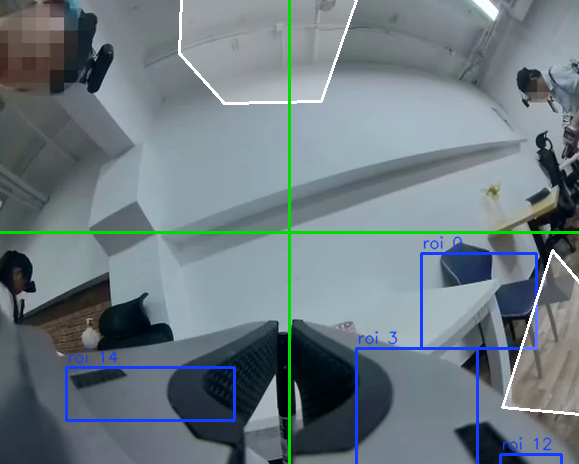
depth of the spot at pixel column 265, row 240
~1.020 metres
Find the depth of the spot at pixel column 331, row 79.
~1.455 metres
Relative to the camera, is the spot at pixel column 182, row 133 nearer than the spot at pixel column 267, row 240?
no
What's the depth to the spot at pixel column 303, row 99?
~1.295 metres
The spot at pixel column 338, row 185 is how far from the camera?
~1.125 metres
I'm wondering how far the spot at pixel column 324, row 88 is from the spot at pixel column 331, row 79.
~0.260 metres
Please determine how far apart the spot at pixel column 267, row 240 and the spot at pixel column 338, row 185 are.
~0.587 metres
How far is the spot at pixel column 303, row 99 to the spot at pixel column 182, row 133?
~1.036 metres
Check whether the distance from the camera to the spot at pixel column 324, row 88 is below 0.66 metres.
no
